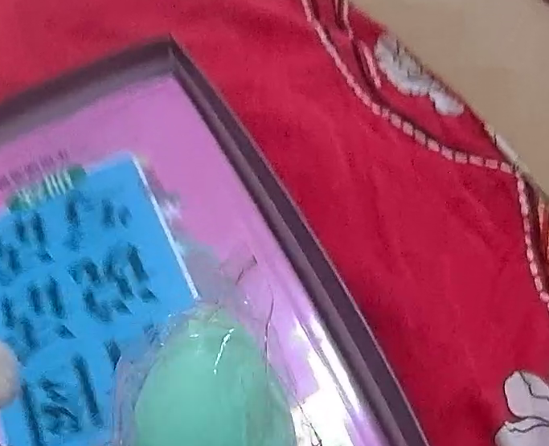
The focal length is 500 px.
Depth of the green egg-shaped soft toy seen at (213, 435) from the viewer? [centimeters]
Roughly 9.3 centimeters.
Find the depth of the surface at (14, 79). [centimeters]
Roughly 35.6 centimeters.
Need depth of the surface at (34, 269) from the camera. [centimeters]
Roughly 24.5 centimeters.
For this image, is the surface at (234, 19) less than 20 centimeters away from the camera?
No.
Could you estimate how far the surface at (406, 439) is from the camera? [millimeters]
Roughly 172 millimeters.
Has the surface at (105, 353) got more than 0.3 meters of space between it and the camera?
No.
